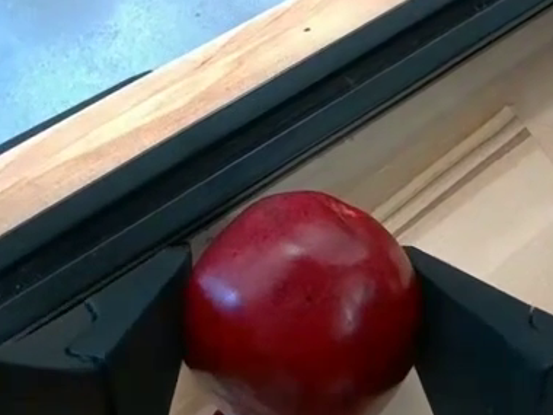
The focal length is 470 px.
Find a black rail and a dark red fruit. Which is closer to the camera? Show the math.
Black rail: at (262, 117), depth ≈ 11.5 cm
Dark red fruit: at (301, 309), depth ≈ 8.1 cm
Compare the depths: 8.1 < 11.5
Answer: dark red fruit
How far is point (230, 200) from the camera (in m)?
0.117
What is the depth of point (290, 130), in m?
0.116
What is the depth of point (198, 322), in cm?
8.8
